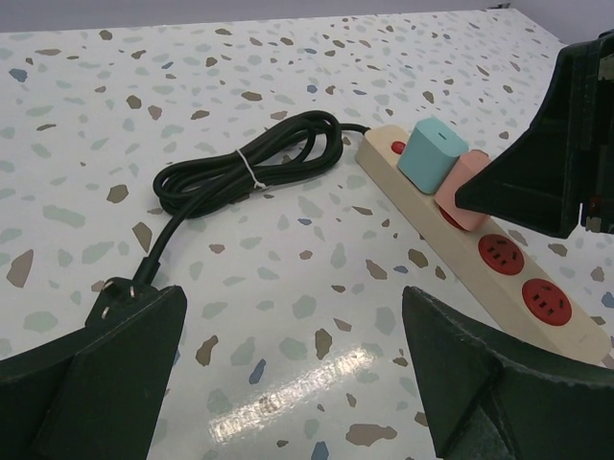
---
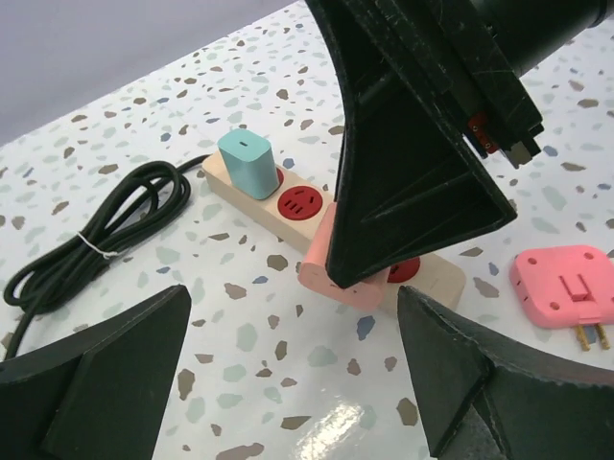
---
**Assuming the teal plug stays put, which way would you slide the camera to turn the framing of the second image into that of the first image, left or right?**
left

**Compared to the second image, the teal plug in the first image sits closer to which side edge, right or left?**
right

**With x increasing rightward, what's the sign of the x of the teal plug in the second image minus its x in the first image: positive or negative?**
negative

